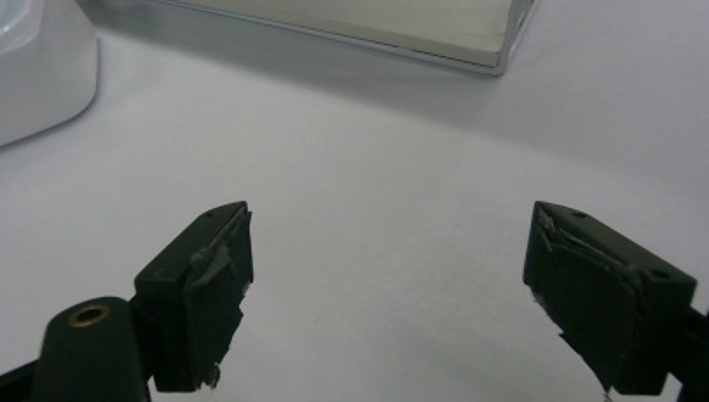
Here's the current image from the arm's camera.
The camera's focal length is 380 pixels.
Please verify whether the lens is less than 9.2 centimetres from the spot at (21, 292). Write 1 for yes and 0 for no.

0

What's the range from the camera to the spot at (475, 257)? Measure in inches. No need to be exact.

7 inches

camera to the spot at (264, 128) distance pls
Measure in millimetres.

225 millimetres

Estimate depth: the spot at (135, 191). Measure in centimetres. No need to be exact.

22 centimetres

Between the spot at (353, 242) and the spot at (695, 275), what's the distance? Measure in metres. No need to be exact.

0.14 metres

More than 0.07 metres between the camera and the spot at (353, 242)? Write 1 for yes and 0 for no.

1

